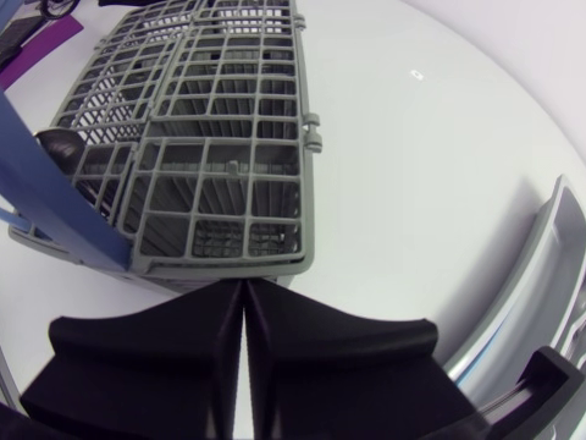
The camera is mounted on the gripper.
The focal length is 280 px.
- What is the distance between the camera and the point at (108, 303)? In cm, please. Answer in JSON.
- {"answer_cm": 19}
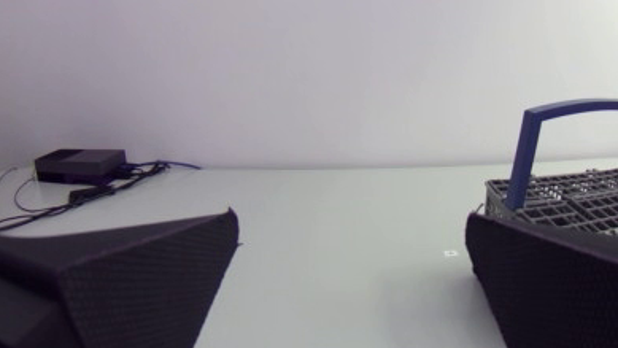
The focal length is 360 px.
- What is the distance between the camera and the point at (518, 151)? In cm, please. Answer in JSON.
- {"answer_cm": 27}
